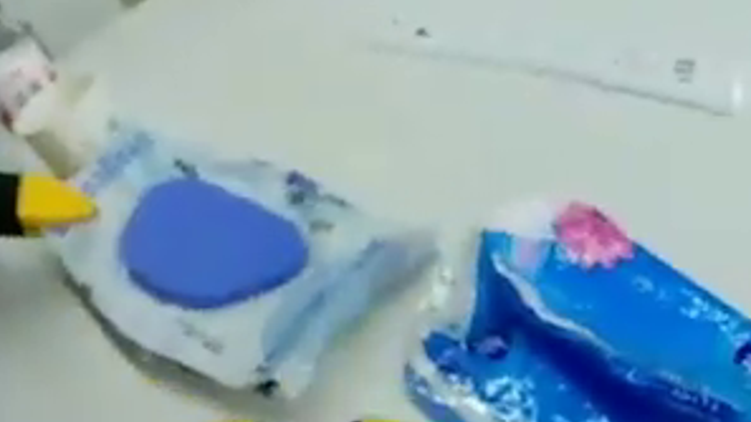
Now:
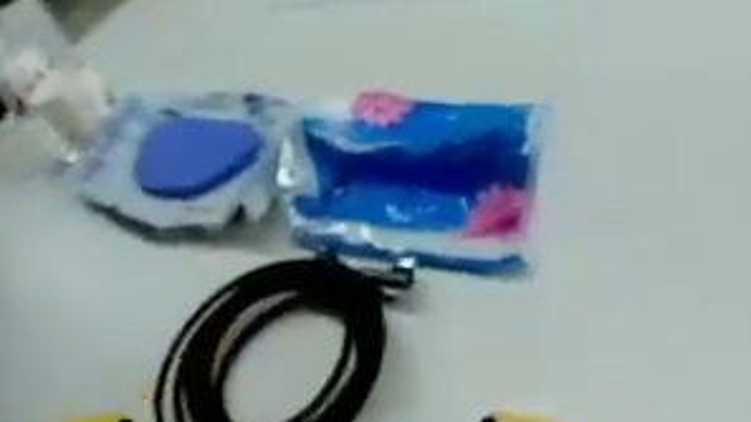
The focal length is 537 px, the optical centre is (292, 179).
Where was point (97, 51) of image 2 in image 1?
[129, 36]
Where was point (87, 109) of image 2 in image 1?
[81, 147]
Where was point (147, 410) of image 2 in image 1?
out of view
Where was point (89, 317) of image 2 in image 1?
out of view
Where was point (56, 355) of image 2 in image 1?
out of view
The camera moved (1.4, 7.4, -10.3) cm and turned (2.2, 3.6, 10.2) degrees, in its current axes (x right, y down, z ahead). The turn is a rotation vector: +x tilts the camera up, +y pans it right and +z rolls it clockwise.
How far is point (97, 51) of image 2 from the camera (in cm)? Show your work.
In image 1: (129, 36)
Lens distortion: too large to triangulate
Depth ≈ 73.6 cm
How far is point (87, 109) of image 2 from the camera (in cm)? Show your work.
In image 1: (81, 147)
Lens distortion: too large to triangulate
Depth ≈ 41.6 cm
